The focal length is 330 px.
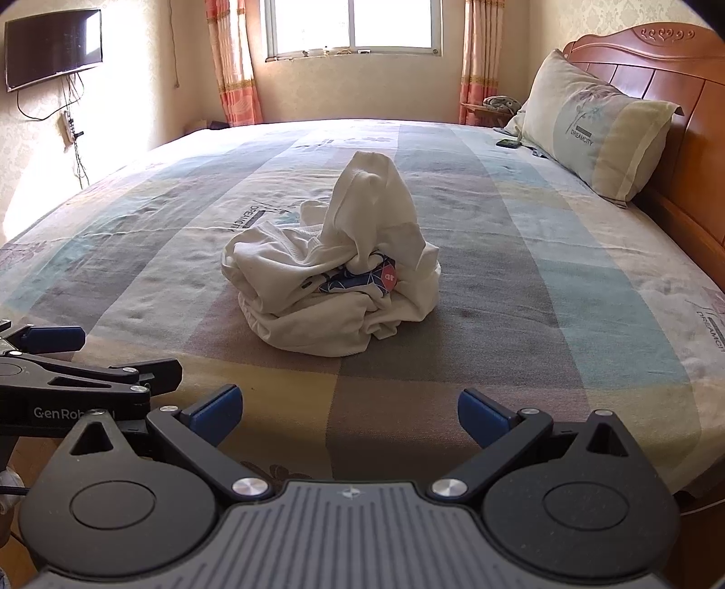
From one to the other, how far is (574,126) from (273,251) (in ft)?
3.15

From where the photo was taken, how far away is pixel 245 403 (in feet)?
0.94

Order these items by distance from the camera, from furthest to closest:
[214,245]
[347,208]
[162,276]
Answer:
[214,245], [162,276], [347,208]

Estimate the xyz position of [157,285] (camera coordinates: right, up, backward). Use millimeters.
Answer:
(-274, 37, -424)

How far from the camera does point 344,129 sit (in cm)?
124.9

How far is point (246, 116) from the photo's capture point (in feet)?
7.58

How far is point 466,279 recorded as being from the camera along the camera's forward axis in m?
0.41

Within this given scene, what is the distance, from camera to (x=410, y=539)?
0.144 ft

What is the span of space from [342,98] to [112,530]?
285.0 cm

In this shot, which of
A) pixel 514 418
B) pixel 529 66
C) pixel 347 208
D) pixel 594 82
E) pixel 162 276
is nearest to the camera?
pixel 514 418

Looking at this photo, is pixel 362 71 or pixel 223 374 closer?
pixel 223 374

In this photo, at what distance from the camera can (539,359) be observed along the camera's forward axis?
0.30 metres

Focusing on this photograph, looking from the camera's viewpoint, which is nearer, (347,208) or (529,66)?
(347,208)

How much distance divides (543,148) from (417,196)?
0.75 m

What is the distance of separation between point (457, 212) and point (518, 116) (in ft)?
4.33

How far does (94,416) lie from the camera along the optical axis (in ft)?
0.24

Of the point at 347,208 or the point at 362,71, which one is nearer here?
the point at 347,208

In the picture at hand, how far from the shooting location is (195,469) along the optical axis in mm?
60

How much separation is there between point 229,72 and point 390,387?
2.87m

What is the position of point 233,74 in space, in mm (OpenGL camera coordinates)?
(-934, 1894, -2089)

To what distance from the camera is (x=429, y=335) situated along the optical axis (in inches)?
13.17

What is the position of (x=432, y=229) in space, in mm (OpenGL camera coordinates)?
(126, 127, -506)

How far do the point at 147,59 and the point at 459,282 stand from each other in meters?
2.74
